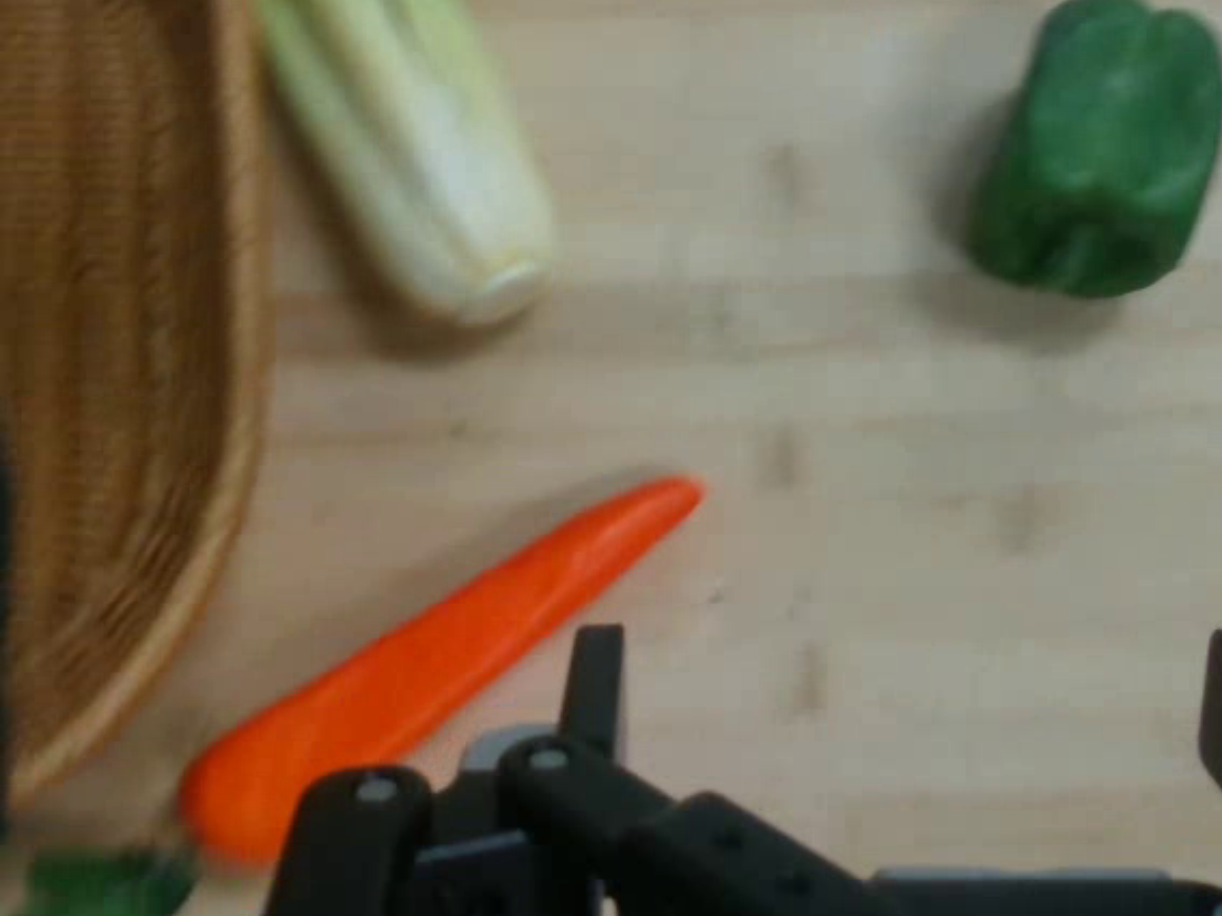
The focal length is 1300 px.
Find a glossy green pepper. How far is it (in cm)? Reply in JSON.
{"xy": [1098, 139], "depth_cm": 37.3}
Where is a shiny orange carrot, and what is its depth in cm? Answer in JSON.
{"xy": [453, 658], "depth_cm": 36.9}
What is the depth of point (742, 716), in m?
0.40
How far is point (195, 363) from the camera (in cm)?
40.7
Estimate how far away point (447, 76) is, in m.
0.41
